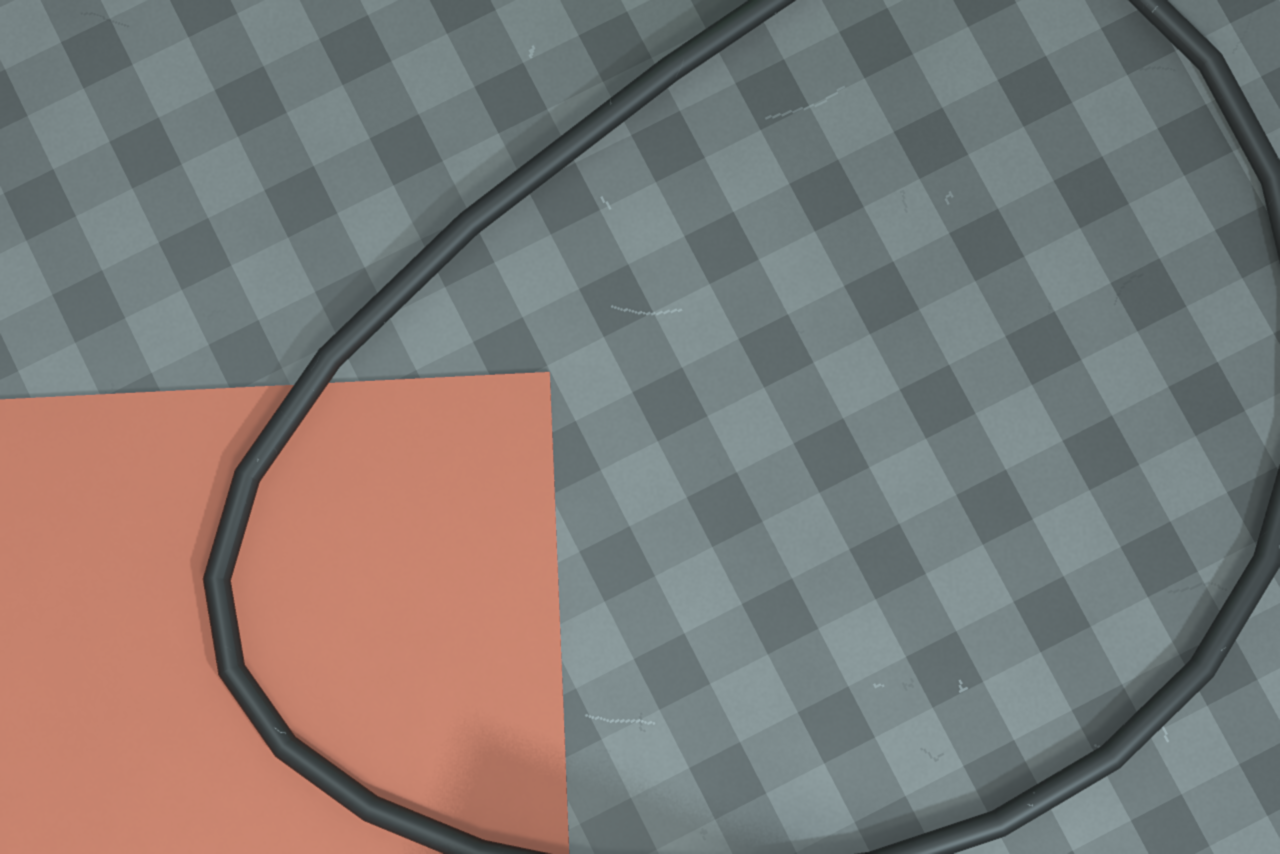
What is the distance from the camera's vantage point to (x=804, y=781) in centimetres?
45.2

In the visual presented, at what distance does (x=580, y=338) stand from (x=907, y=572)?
70mm

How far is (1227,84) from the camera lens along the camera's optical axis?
1.528 feet

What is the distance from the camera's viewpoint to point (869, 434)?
0.462 metres

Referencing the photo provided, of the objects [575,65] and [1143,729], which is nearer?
[1143,729]

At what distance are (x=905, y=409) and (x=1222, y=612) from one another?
63mm

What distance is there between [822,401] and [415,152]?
0.277 ft

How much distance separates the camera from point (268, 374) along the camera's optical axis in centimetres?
46.7

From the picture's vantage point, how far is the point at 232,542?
1.497ft

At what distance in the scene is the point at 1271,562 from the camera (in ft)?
1.479

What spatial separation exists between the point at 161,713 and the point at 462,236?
0.097 metres

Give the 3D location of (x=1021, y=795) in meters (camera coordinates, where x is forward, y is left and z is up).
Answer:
(0.446, -0.063, -0.061)

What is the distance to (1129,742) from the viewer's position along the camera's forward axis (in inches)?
17.56

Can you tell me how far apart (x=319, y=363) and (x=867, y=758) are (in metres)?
0.115

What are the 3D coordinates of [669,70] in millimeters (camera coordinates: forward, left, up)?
(469, -5, 62)

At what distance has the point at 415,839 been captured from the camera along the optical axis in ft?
1.467

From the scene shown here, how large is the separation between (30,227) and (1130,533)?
19.9 centimetres

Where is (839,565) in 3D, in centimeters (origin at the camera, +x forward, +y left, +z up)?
(45.8, -3.4, -2.4)

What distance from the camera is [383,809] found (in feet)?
1.468

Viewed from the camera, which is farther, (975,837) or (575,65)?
(575,65)
